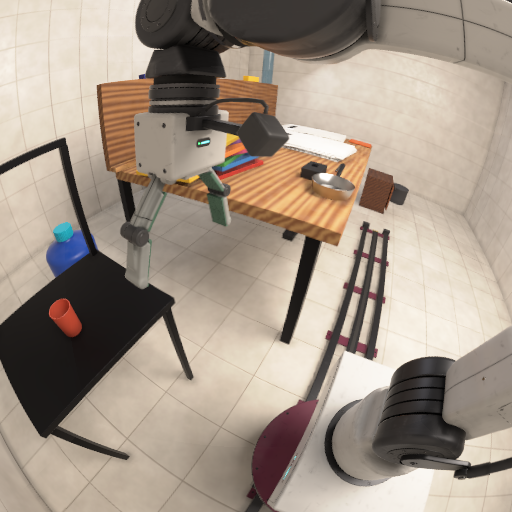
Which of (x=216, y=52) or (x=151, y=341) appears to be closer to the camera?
(x=216, y=52)

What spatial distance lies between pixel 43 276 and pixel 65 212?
0.709m

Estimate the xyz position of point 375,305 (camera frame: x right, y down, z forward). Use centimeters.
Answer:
(76.8, 31.8, 141.7)

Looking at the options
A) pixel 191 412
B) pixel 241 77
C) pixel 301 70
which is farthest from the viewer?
pixel 241 77

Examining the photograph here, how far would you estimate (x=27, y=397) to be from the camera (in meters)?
0.343

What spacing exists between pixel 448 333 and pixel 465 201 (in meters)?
2.955

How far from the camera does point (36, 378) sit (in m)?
0.392

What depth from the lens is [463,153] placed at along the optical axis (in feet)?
8.206

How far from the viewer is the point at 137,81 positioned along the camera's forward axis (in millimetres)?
921

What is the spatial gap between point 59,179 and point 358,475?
2581mm

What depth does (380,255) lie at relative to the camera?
189.3cm

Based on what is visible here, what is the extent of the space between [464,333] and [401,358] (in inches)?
26.79

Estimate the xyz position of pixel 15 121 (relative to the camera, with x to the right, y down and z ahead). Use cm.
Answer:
(-185.4, -103.7, 100.1)

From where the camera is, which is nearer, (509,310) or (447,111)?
(509,310)

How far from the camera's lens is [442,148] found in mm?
2662

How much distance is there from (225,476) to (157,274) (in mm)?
1266

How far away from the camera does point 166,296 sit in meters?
0.675

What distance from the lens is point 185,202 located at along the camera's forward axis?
237.8cm

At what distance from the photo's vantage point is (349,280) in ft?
5.190

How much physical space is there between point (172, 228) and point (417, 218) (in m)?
2.821

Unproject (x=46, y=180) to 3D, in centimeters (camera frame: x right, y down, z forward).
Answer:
(-181.8, -65.5, 149.2)

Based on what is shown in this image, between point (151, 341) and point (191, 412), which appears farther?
point (151, 341)

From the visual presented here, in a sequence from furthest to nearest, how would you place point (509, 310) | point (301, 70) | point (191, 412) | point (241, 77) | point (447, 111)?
point (241, 77) > point (301, 70) > point (447, 111) > point (509, 310) > point (191, 412)
